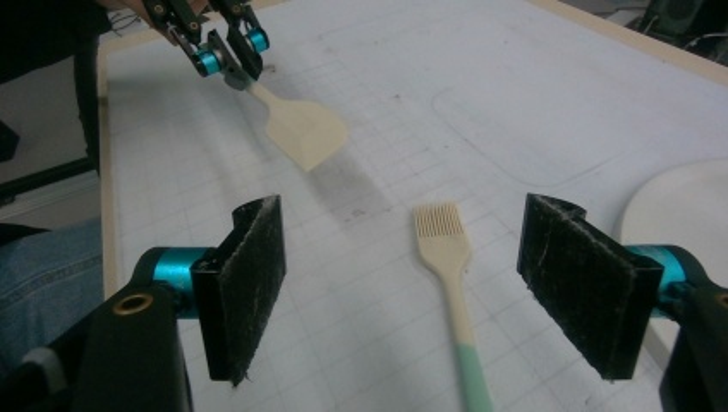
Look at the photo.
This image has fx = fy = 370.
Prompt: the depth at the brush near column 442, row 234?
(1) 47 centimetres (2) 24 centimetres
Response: 2

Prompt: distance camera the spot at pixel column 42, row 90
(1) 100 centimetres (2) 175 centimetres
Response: 2

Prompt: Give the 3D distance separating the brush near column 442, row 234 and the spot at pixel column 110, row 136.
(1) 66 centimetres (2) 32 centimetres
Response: 2

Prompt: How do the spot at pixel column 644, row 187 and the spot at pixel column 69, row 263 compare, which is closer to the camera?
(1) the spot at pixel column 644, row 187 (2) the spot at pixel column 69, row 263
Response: 1

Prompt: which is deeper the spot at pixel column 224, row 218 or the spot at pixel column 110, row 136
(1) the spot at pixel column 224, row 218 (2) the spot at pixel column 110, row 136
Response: 2

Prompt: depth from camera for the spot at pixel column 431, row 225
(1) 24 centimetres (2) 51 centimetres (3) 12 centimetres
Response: 1

